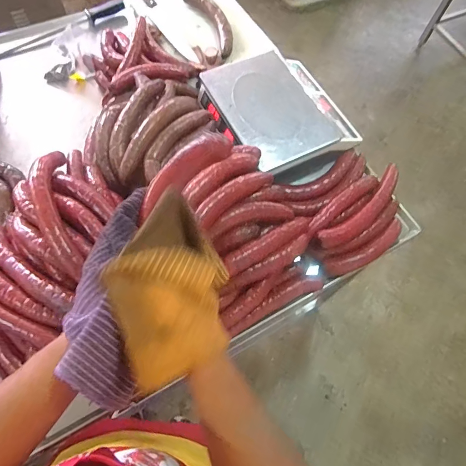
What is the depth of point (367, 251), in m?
0.808
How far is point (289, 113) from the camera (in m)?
0.891
